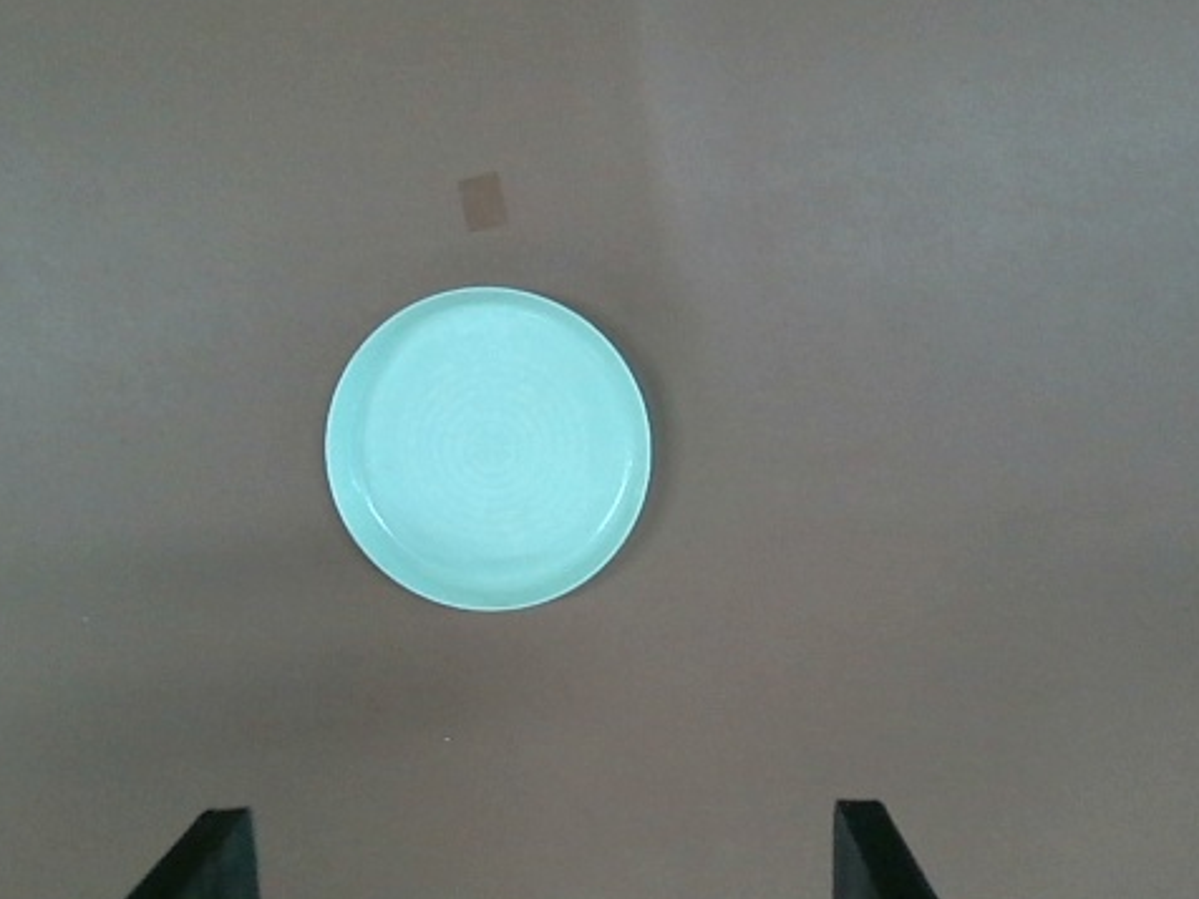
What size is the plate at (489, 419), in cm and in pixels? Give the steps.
Actual size ≈ 18.6 cm
Opposite edges: (326, 449), (651, 449)
Apparent size = 651 - 326 = 325 px
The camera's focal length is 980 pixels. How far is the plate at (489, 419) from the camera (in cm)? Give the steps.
Depth = focal length × actual size / apparent size = 980 × 18.6 / 325 = 56.1 cm
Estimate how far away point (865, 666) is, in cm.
58.0
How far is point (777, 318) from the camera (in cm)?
55.6
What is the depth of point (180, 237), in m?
0.55
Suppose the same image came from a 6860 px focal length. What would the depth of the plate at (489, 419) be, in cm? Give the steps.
Depth = focal length × actual size / apparent size = 6860 × 18.6 / 325 = 392.6 cm
